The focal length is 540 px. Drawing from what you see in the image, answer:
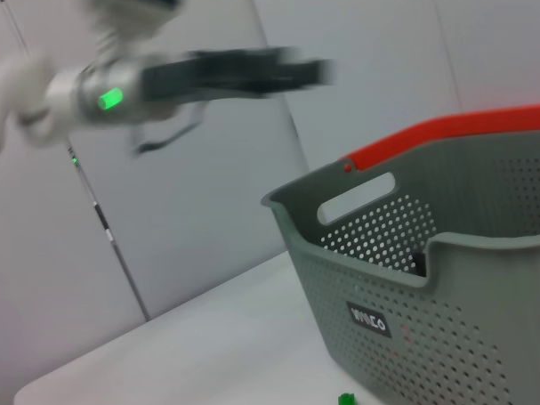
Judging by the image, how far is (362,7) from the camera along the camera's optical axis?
72.1 centimetres

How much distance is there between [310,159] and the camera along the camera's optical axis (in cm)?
99.2

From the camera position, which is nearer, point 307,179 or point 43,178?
point 307,179

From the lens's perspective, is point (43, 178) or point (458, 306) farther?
point (43, 178)

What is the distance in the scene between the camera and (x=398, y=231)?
2.132ft

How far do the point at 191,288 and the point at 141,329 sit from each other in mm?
112

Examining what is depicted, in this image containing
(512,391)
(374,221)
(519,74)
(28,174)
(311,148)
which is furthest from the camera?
(311,148)

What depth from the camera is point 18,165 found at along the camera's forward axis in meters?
0.831

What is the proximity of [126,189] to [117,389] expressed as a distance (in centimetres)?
32.3

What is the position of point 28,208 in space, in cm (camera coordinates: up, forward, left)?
(-1.0, 84.3, 37.5)

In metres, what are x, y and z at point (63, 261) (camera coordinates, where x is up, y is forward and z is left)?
(-0.094, 0.871, 0.331)

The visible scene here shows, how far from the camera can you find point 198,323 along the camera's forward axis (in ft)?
2.715

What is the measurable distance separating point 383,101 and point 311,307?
1.088 ft

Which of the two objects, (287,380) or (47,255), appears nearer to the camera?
(287,380)

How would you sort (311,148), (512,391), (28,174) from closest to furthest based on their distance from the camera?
1. (512,391)
2. (28,174)
3. (311,148)

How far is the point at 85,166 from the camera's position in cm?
86.8

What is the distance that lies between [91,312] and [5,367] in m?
0.149

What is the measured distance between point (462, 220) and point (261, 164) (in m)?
0.421

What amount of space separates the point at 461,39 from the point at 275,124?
0.431m

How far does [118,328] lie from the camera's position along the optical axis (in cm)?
91.4

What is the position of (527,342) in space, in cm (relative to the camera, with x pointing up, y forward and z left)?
(-7.7, 30.0, -14.2)

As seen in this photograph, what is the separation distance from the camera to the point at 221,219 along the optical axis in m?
0.961

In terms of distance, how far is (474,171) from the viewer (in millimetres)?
611
